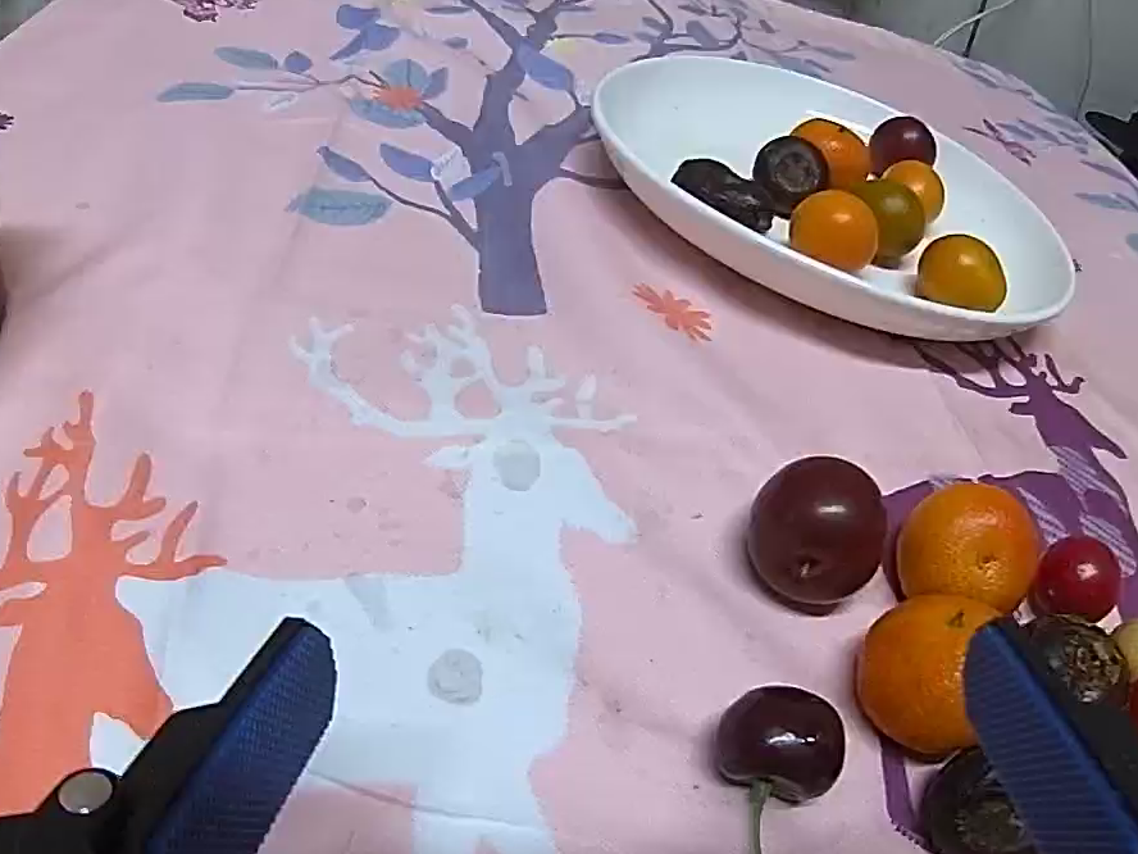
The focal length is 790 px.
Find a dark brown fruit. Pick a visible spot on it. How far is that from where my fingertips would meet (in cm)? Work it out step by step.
Where the fingertips would meet: at (645, 616), depth: about 13.1 cm
Dark brown fruit: at (818, 518), depth: about 19.6 cm
Forward = object depth - fingertip depth = 19.6 - 13.1 = 6.5 cm
Right of the fingertips: about 4.4 cm
Down from the fingertips: about -0.8 cm
Distance = sqrt(forward^2 + right^2 + down^2) = sqrt(6.5^2 + 4.4^2 + (-0.8)^2) = 7.9 cm
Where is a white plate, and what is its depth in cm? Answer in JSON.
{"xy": [674, 108], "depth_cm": 40.6}
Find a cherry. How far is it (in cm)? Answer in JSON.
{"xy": [774, 739], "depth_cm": 15.8}
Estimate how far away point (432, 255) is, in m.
0.284
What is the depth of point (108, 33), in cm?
35.3
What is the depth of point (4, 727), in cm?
12.2
